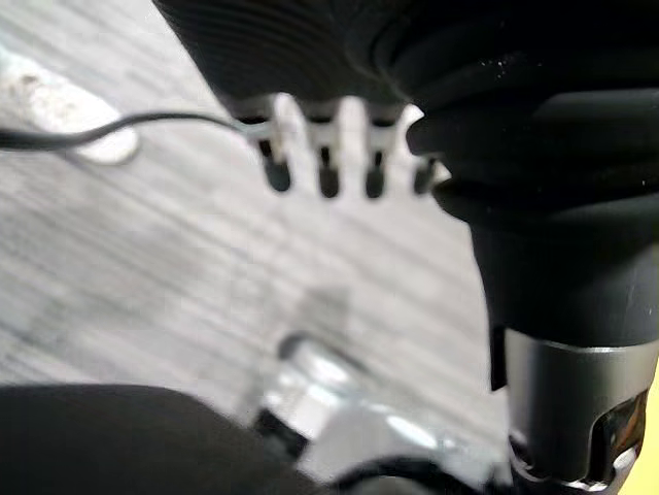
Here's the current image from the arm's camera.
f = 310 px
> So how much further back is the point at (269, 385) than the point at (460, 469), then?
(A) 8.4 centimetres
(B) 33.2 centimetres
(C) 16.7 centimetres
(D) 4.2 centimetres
B
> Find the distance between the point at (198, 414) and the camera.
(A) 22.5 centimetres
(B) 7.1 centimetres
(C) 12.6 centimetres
C
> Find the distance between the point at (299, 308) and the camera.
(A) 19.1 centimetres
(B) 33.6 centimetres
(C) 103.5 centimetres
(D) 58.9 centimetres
D
